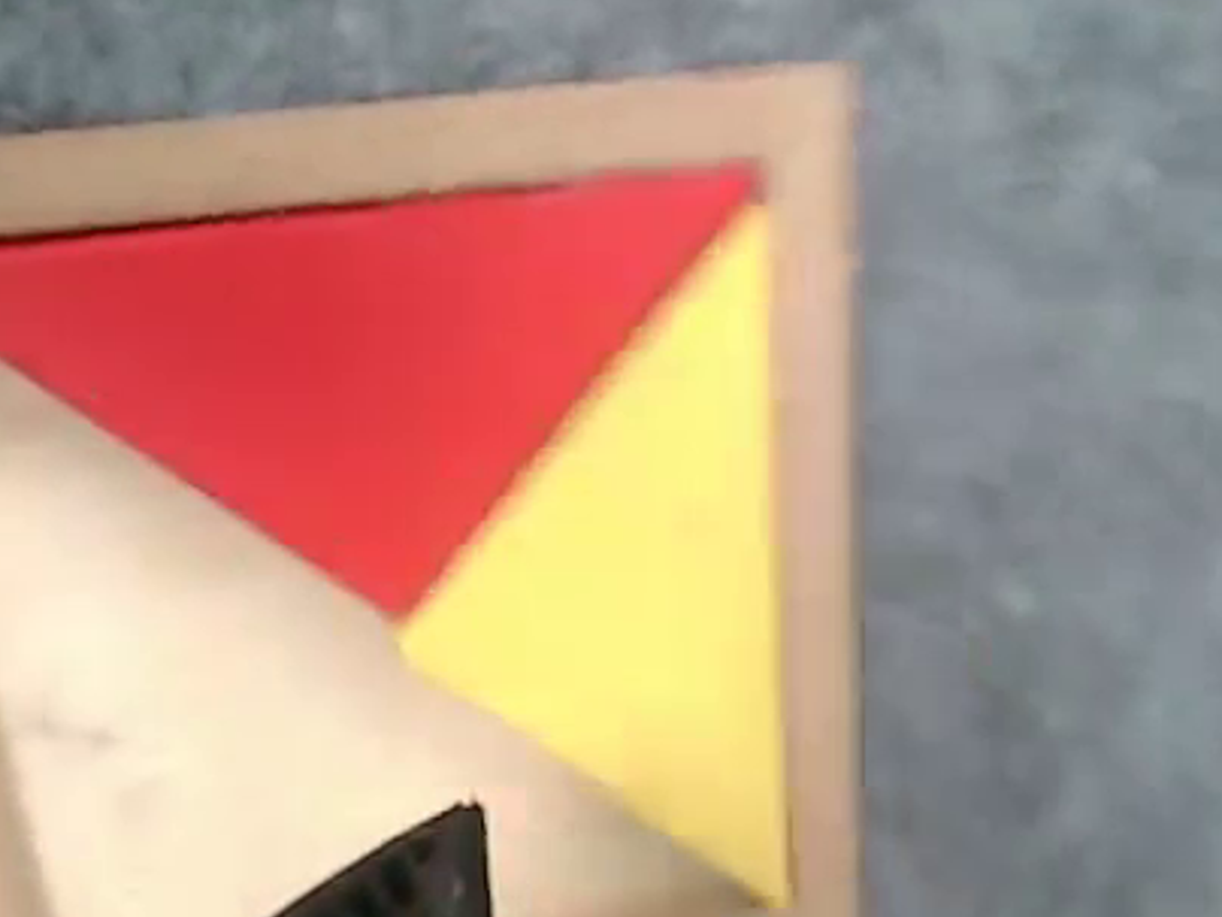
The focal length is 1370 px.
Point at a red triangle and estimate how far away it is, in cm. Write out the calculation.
Pixel: (349, 370)
Endpoints: (313, 209), (354, 588)
Span in pixels = √((354 - 313)² + (588 - 209)²) = 381 px
Real span ≈ 4.5 cm
Depth = focal length × real span / span in pixels = 1370 × 4.5 / 381 = 16.2 cm
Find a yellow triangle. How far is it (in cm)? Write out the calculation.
Pixel: (606, 612)
Endpoints: (452, 565), (776, 555)
Span in pixels = √((776 - 452)² + (565 - 555)²) = 324 px
Real span ≈ 4.4 cm
Depth = focal length × real span / span in pixels = 1370 × 4.4 / 324 = 18.6 cm
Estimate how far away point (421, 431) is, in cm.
16.7
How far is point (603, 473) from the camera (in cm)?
17.7
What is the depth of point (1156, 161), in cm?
19.1
